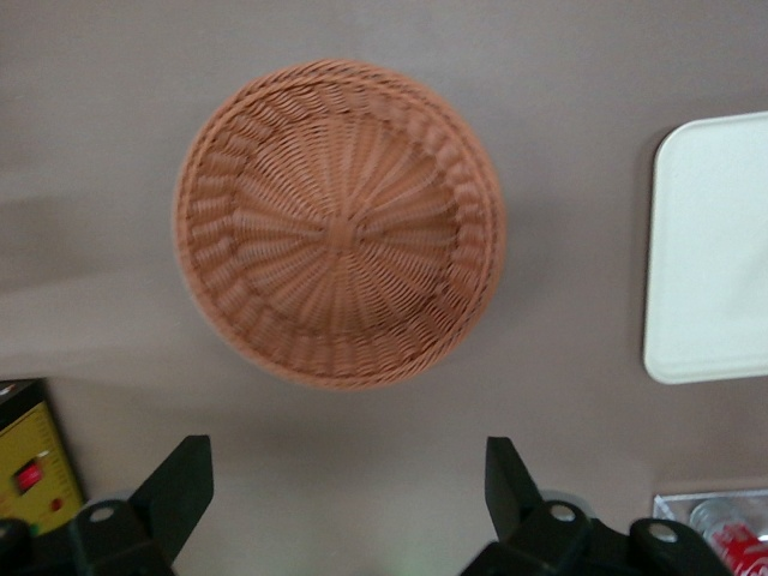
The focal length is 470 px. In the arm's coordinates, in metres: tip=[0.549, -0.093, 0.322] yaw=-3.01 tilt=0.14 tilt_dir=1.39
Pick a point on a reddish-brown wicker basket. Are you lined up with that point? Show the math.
Reddish-brown wicker basket: at (339, 222)
Spot straight below the gripper: (385, 257)
Gap right in the picture ≈ -0.044 m
Gap up in the picture ≈ 0.034 m
Picture right, in the arm's axes = (cos(yaw), sin(yaw)) = (cos(-3.01), sin(-3.01)) = (-0.991, -0.131)
Picture up, in the arm's axes = (-sin(yaw), cos(yaw)) = (0.131, -0.991)
Move = gap right × picture right + gap up × picture up = -0.044 × (-0.991, -0.131) + 0.034 × (0.131, -0.991) = (0.048, -0.028) m
Target = tip + move = (0.549, -0.093) + (0.048, -0.028) = (0.597, -0.121) m
Length of the move = √(0.048² + (-0.028)²) = 0.056 m
Lined up (within 0.02 m)? 0.056 ≥ 0.02, so no
